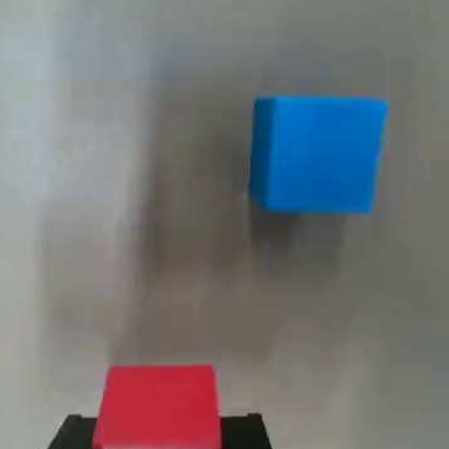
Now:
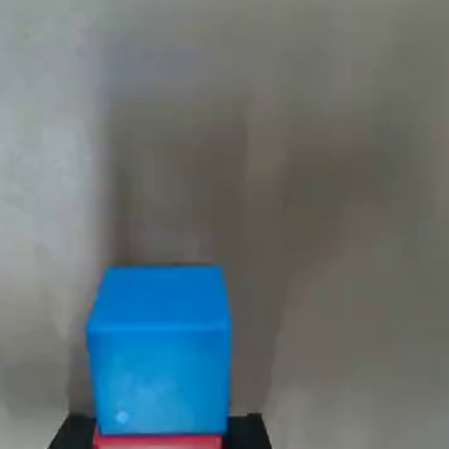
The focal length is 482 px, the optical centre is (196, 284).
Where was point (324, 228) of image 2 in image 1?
[444, 100]
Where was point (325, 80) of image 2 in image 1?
out of view
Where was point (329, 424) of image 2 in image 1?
[420, 285]
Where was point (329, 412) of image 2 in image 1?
[422, 273]
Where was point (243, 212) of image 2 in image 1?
[381, 77]
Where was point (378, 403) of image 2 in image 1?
out of view
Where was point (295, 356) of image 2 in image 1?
[402, 216]
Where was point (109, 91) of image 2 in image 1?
out of view
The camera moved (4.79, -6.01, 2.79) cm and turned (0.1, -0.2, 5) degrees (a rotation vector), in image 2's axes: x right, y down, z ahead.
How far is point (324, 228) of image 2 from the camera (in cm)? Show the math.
In image 1: (444, 100)
Lens distortion: small
Without the rotation = (444, 100) rotated by (-0.1, 0.2, -5) degrees = (429, 80)
Shift in y = 80 − 228 = -148 px
Pixels from centre = 80 − 284 = -204 px
Depth = (focal length × move down − pixels from centre × move ahead) ÷ shift = (482 × (-6.01) − (-204) × 2.79) ÷ (-148) = (-2896.82 − (-569.16)) ÷ (-148) = -2327.66 ÷ (-148) = 15.7 cm
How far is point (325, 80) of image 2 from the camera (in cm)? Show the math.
In image 1: out of view, so can't triangulate
Depth by eye ≈ 13.8 cm
